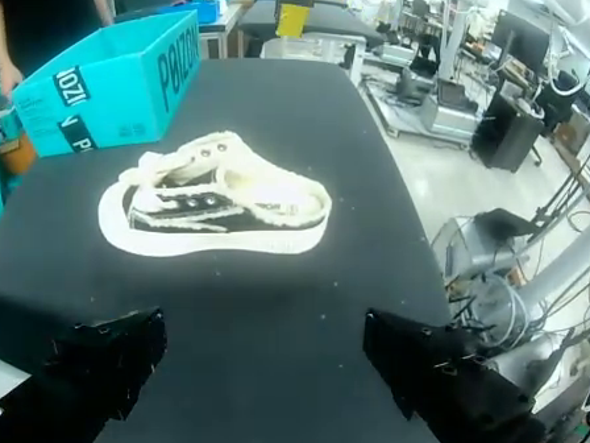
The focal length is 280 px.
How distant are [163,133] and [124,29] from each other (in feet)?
1.10

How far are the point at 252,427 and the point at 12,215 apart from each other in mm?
384

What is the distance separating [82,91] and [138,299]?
274mm

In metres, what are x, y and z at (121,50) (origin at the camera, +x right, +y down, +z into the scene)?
(-0.366, -0.376, 0.438)

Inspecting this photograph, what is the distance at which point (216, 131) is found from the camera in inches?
14.02

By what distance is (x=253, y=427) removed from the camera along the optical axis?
153mm

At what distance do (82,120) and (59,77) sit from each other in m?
0.07

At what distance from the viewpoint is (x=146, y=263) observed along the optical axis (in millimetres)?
224

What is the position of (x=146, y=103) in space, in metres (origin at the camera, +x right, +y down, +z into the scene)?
(-0.179, -0.146, 0.286)

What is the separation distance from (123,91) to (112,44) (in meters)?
0.33

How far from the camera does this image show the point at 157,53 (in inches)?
11.02

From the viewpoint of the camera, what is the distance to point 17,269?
188 millimetres

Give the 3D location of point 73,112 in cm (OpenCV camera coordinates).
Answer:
(-29.1, -14.6, 26.4)

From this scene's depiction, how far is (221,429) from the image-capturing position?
0.489 ft

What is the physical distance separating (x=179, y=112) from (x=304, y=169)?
0.22m

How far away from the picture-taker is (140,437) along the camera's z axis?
0.431 feet

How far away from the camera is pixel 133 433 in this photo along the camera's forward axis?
0.433 ft

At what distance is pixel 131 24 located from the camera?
0.40 m
